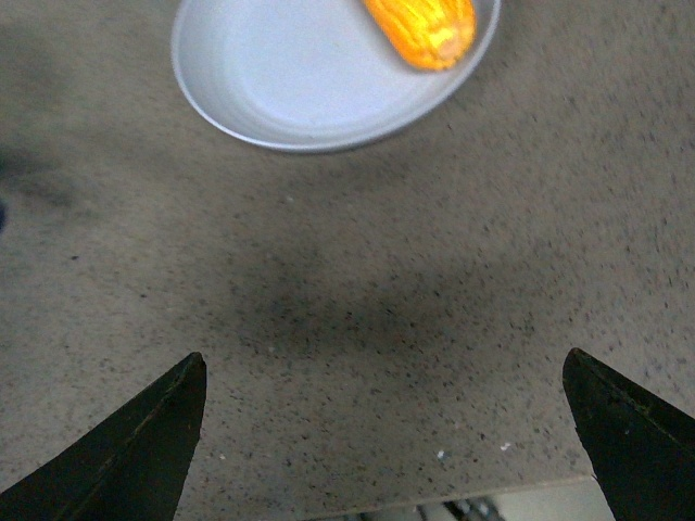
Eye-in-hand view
Relative to the gripper's fingertips, what are the x, y and z of the corn? Camera axes x right, y forward, z up; units mm.
(36, 147, 162)
